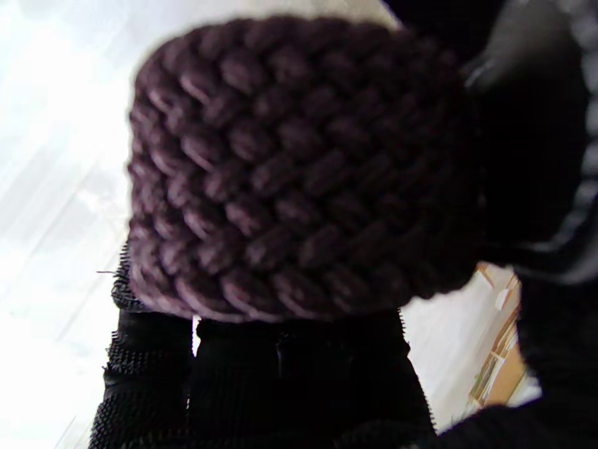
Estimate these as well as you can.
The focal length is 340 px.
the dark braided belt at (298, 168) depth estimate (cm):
6.1
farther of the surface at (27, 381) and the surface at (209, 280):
surface at (27, 381)
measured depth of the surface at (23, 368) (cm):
35.1
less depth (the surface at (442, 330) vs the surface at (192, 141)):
surface at (192, 141)
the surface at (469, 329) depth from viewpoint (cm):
70.4
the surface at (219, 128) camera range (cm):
6.2
